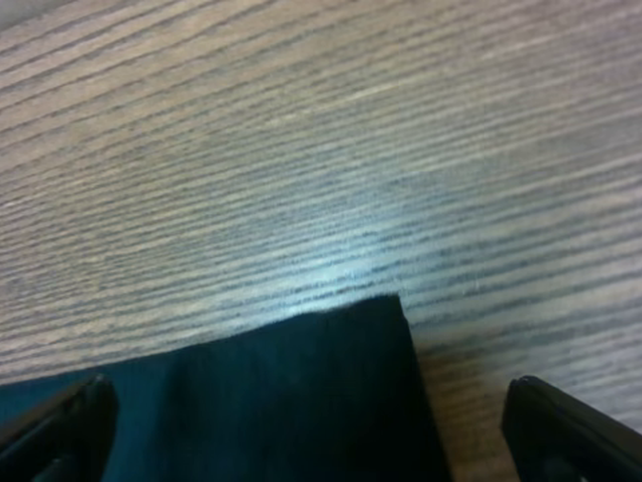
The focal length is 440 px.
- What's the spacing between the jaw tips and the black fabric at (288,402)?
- 0.031 metres
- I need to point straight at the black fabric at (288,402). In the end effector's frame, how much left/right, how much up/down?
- left: 0.006 metres / down: 0.022 metres
